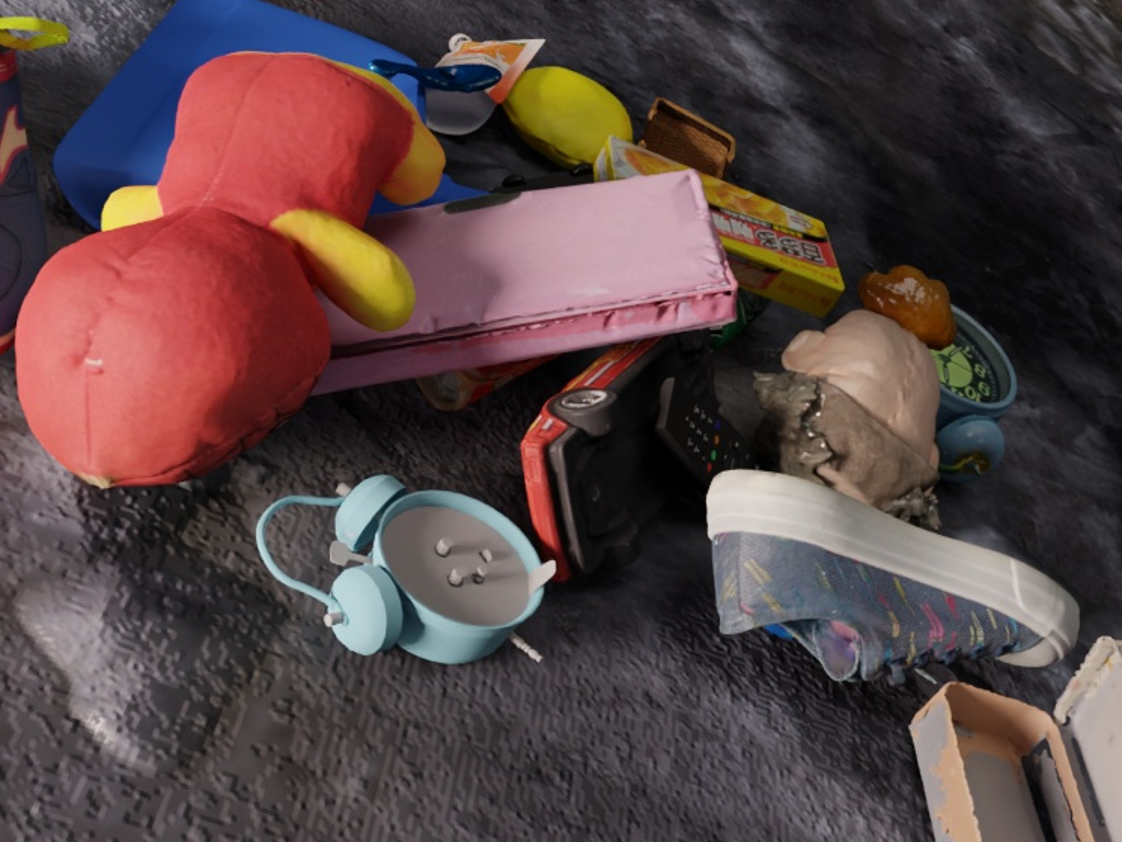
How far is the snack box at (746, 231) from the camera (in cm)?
81.9
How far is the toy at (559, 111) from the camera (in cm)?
93.7
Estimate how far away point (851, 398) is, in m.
0.742
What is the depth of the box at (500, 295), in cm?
64.5
